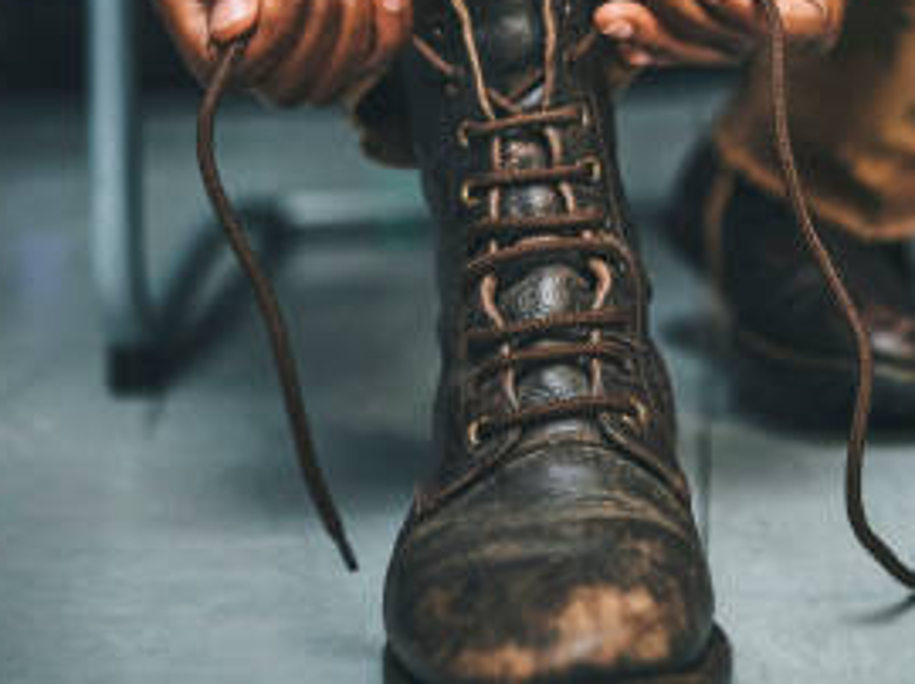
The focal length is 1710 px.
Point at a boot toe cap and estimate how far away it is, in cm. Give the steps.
Location: (547, 597)
Opposite edges: (384, 604), (709, 587)
Apparent span = √((709 - 384)² + (604 - 587)²) = 325 px
Physical span ≈ 9.5 cm
Depth = focal length · physical span / apparent span = 1710 · 9.5 / 325 = 50.0 cm
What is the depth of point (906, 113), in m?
0.80
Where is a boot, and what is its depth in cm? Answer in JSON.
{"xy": [540, 380], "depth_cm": 56.7}
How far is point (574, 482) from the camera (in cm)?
53.8
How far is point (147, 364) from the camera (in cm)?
82.7
